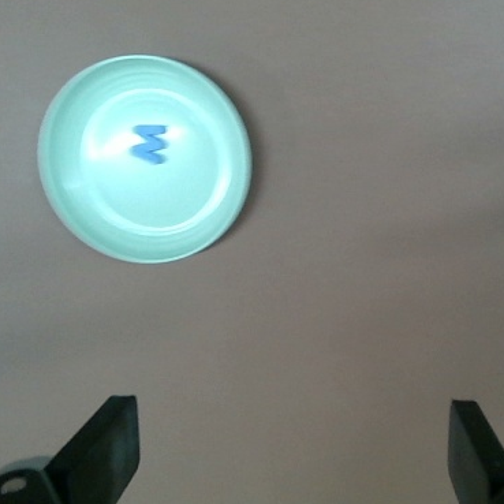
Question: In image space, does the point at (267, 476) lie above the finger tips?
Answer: No.

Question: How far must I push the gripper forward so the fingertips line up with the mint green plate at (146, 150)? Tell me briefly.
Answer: The mint green plate: 36.8 cm.

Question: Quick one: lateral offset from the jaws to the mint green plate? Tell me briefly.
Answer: Probably 16.9 cm to the left.

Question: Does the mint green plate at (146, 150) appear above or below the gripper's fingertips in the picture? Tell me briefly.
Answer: In the picture, the mint green plate at (146, 150) is above the gripper's fingertips.

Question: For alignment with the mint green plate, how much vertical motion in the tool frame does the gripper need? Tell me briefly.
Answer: 10.4 cm up relative to the gripper axis.

